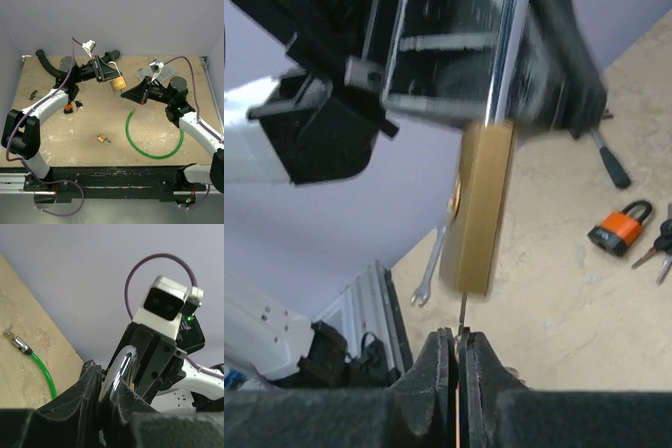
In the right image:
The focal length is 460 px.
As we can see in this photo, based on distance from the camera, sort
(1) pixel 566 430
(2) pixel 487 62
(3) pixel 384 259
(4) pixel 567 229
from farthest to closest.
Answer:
1. (3) pixel 384 259
2. (4) pixel 567 229
3. (2) pixel 487 62
4. (1) pixel 566 430

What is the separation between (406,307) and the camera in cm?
71.5

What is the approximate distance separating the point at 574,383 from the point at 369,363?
32.3cm

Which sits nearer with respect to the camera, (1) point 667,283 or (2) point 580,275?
(1) point 667,283

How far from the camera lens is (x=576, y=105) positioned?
0.390ft

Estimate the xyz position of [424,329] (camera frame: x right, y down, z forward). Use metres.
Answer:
(-0.033, 0.149, 0.651)

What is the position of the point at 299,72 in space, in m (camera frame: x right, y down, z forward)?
(-0.096, -0.098, 0.303)

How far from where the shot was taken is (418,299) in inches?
27.02

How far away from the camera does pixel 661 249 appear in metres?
0.455

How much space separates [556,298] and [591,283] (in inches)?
1.74

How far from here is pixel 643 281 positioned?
0.454 metres

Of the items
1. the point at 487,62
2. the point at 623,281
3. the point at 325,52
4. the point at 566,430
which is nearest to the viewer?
the point at 566,430

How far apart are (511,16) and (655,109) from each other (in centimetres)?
55.1

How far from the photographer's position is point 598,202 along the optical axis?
0.566 meters

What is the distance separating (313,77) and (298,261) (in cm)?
58.1

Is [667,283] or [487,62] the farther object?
[667,283]

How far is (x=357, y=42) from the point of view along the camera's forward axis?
0.849 feet

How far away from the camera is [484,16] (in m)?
0.148

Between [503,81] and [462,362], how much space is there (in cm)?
7.2

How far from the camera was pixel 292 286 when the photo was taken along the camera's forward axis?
2.773ft

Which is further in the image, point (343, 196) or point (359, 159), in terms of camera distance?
point (343, 196)

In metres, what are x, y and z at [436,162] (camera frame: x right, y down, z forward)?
(-0.018, -0.102, 0.778)

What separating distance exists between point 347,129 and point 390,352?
0.455m
